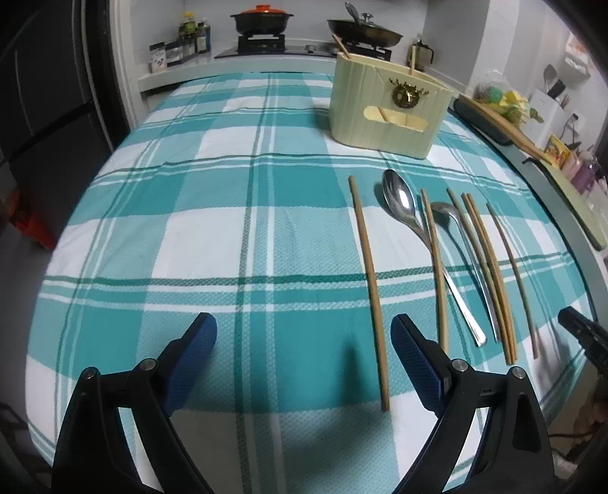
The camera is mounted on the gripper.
Let me know the depth of the spot at 399,409. Answer: 4.7 inches
From this vantage point, how far off is the spot at 499,198? Answer: 11.2 inches
Could you estimate how much farther the spot at 299,151 is from the camera than the spot at 427,273? Answer: 3.7 inches
How far is the spot at 268,445 from the spot at 499,198? Answer: 17.7 inches
how far away is the spot at 165,307 from the camera in this shot Answer: 5.9 inches
